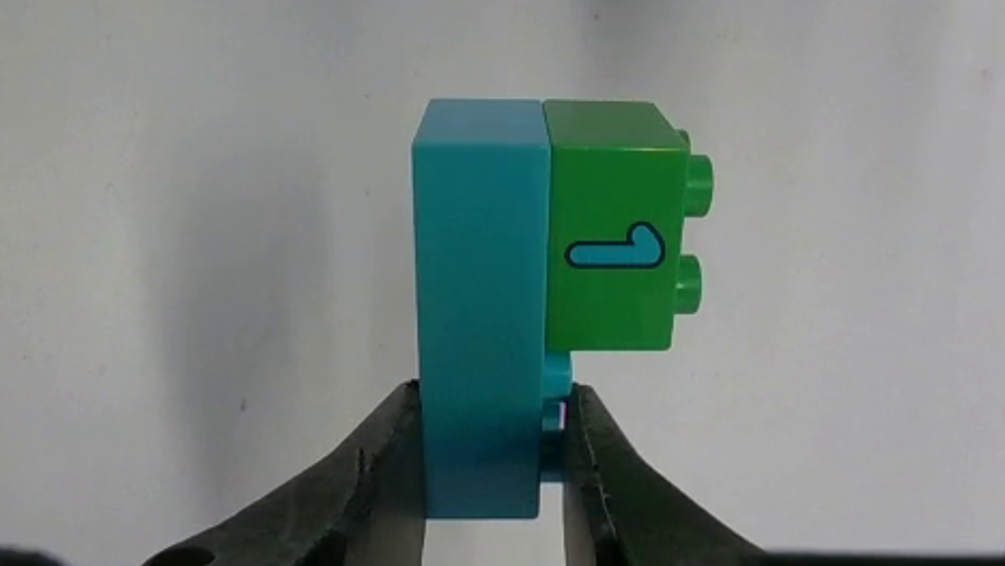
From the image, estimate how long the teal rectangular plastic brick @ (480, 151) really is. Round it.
0.07 m
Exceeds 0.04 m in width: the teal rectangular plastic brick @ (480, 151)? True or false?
false
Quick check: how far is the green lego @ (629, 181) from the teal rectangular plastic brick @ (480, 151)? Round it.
0.02 m
